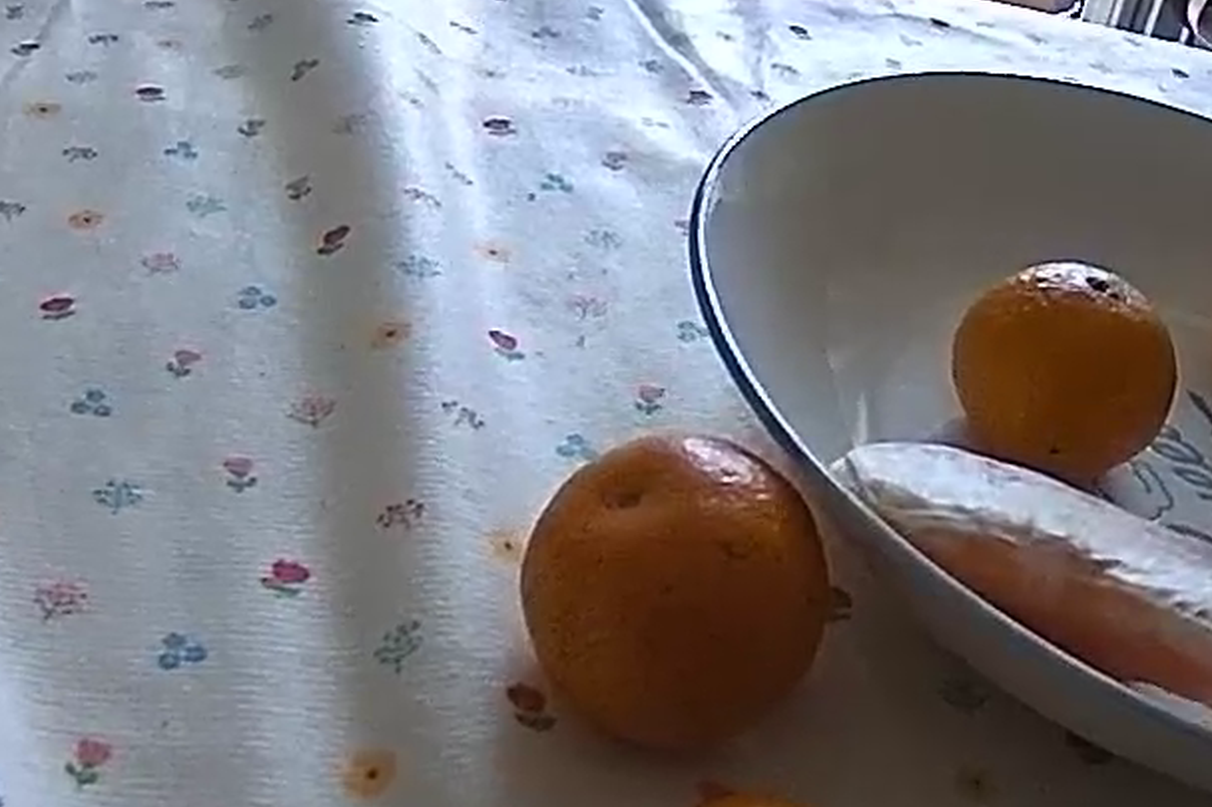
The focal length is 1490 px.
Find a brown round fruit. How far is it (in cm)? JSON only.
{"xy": [670, 572], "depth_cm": 18.8}
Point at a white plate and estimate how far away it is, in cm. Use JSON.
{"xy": [860, 214], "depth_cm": 28.5}
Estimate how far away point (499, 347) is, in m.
0.26
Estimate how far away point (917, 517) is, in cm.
20.3
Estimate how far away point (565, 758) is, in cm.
19.9
